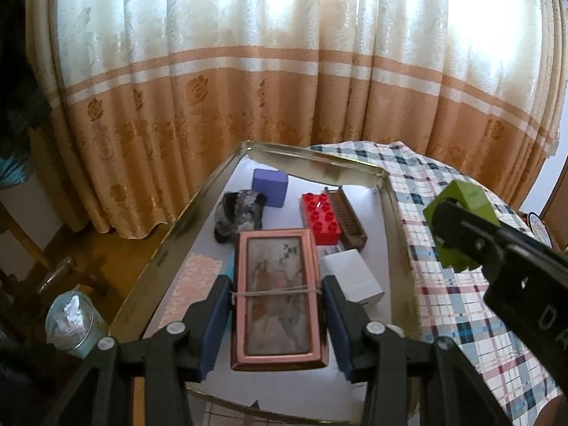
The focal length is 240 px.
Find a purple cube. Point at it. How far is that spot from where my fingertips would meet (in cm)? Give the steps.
Where the fingertips would meet: pixel (274, 284), depth ≈ 13.1 cm
Purple cube: pixel (269, 186), depth ≈ 26.3 cm
Ahead = object depth - fingertip depth = 26.3 - 13.1 = 13.2 cm
Right of the fingertips ≈ -0.6 cm
Down from the fingertips ≈ -7.1 cm
Distance = √(ahead² + right² + down²) = √(13.2² + (-0.6)² + (-7.1)²) = 15.0 cm
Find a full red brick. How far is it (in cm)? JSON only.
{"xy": [321, 218], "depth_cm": 25.0}
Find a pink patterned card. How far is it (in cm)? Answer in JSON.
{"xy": [196, 274], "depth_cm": 15.9}
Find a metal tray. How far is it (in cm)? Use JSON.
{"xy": [187, 222], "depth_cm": 21.1}
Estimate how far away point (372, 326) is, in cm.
7.4
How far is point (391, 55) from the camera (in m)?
0.429
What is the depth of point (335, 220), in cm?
24.9
